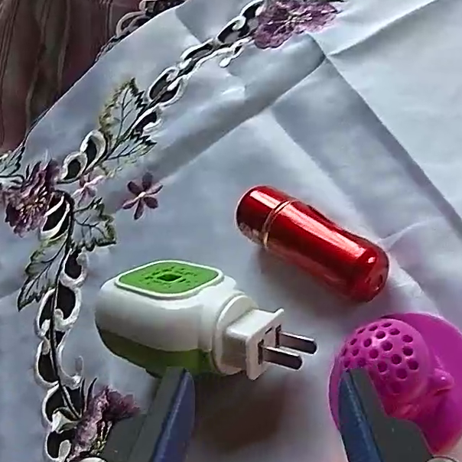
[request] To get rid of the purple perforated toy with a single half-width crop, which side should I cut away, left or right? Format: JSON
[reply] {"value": "right"}
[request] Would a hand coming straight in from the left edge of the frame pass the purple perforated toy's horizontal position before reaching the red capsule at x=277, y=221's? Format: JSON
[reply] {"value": "no"}
